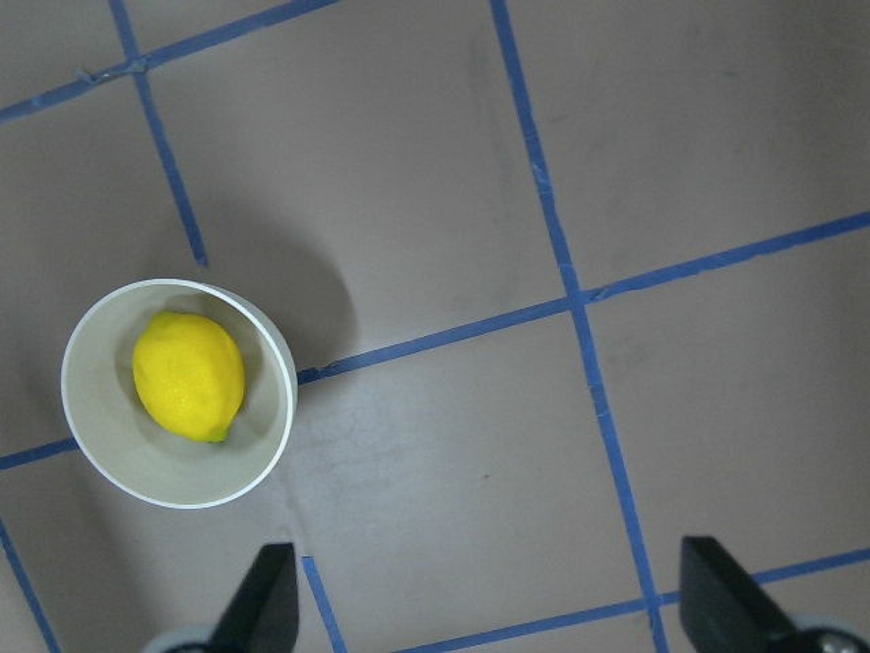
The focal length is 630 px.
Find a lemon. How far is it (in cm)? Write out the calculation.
Position in the image: (188, 370)
Endpoints: (169, 430), (207, 318)
Size in pixels = √((207 − 169)² + (430 − 318)²) = 118 px
Actual size ≈ 7.8 cm
Distance from the camera = focal length × actual size ÷ size in pixels = 630 × 7.8 ÷ 118 = 41.6 cm
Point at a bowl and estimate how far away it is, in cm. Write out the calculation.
Position in the image: (167, 470)
Endpoints: (155, 504), (199, 284)
Size in pixels = √((199 − 155)² + (504 − 284)²) = 224 px
Actual size ≈ 15.0 cm
Distance from the camera = focal length × actual size ÷ size in pixels = 630 × 15.0 ÷ 224 = 42.2 cm
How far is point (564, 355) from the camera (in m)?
0.444
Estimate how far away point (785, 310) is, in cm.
42.6
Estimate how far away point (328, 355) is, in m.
0.458
